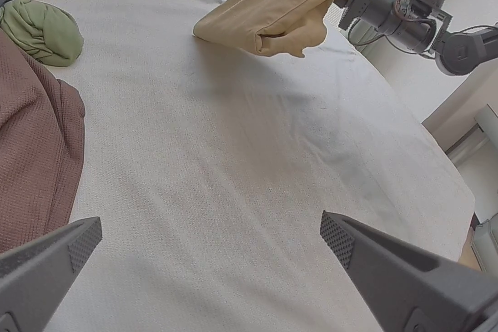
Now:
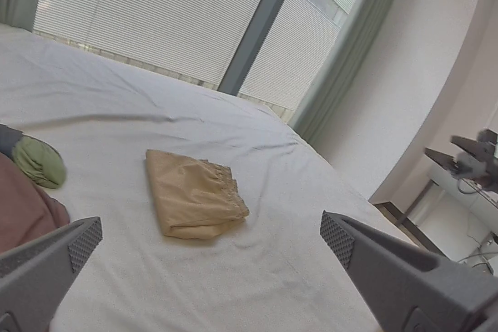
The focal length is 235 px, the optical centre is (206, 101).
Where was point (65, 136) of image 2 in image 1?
[83, 4]
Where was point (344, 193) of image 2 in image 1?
[405, 114]
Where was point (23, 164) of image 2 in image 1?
[15, 30]
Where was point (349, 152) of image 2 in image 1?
[401, 76]
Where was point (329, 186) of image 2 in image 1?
[395, 104]
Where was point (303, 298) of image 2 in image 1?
[396, 233]
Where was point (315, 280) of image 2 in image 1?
[404, 211]
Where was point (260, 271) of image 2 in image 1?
[352, 195]
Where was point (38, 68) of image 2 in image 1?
out of view
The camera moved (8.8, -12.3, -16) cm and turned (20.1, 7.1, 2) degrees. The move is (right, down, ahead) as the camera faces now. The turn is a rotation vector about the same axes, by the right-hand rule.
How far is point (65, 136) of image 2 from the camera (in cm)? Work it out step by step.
Match in image 1: (83, 4)
Lens distortion: too large to triangulate
Depth by eye: about 55.1 cm
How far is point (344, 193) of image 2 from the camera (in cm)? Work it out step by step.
Match in image 1: (405, 114)
Lens distortion: too large to triangulate
Depth by eye: about 99.1 cm
